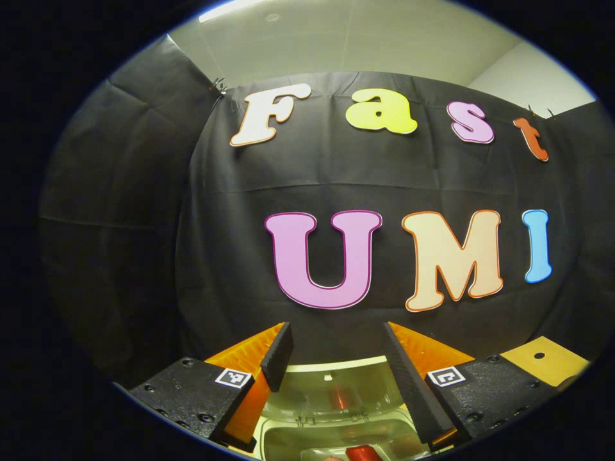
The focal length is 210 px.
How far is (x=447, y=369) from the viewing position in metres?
0.053

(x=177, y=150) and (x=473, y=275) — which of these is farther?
(x=177, y=150)

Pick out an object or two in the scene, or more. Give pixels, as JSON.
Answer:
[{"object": "red pop can", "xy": [361, 452]}]

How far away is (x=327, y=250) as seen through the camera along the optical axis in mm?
518

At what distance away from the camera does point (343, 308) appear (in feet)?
1.674

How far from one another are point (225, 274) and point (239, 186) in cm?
31.1

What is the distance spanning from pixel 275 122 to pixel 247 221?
0.370m

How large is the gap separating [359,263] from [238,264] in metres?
0.350

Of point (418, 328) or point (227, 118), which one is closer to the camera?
point (418, 328)

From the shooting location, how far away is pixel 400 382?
69mm

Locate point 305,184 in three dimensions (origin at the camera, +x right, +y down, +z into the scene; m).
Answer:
(-0.008, -0.140, 0.533)

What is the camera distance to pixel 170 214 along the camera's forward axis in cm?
53.8

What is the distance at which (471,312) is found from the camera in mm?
408

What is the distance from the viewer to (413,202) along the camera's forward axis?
474 mm

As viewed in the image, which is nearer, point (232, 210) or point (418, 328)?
point (418, 328)

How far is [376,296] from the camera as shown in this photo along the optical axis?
0.487 m

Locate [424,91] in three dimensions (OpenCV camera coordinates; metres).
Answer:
(0.401, -0.599, 0.493)

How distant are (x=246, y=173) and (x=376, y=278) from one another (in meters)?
0.500
